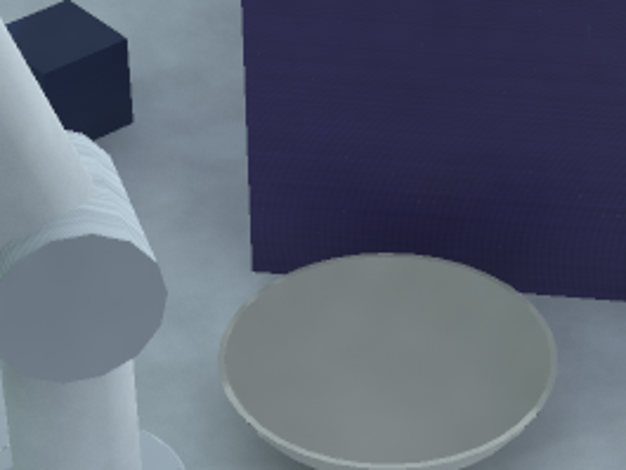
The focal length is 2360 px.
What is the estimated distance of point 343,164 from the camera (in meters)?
1.098

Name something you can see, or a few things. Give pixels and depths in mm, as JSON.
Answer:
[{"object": "block", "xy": [76, 67], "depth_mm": 1205}, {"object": "bowl", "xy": [388, 364], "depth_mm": 1079}]

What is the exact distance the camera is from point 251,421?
3.288 feet

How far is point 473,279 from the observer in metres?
1.084

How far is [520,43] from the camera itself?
104.5 centimetres

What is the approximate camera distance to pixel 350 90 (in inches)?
42.25

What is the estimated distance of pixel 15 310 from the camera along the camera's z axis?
864 mm

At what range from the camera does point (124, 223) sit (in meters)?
0.873
